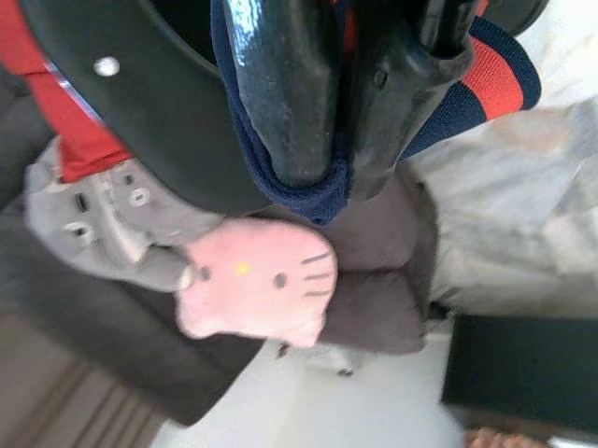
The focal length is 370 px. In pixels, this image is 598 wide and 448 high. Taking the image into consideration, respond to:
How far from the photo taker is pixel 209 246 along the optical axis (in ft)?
2.73

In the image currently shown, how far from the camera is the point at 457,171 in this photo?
3.512ft

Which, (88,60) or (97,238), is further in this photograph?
(97,238)

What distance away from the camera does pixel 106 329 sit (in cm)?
91.4

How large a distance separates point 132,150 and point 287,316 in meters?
0.55

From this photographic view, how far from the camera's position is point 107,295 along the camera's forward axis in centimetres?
90.3

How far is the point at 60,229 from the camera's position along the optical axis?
77.9 cm

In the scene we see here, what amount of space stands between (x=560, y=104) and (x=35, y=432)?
158.8cm

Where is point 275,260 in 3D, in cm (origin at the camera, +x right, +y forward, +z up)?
(-5.4, 82.9, -7.6)

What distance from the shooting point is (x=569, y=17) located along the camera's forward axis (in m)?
0.75

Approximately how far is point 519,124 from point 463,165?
0.564 ft

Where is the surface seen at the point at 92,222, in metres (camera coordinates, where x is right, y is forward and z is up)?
(-0.436, 0.777, 0.008)

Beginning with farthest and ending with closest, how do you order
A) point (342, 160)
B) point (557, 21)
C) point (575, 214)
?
point (575, 214) > point (557, 21) > point (342, 160)

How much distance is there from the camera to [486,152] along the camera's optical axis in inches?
39.47

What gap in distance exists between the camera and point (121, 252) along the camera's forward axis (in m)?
0.79

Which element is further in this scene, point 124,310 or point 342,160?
point 124,310

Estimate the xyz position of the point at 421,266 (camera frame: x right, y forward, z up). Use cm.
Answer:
(31.7, 96.1, -10.3)

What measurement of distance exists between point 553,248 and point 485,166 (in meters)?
0.37

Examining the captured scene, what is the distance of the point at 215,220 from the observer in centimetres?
75.4

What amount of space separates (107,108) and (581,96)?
0.97m

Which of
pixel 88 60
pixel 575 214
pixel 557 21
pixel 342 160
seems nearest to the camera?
pixel 342 160

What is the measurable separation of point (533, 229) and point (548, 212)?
0.249 ft

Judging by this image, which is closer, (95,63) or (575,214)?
(95,63)
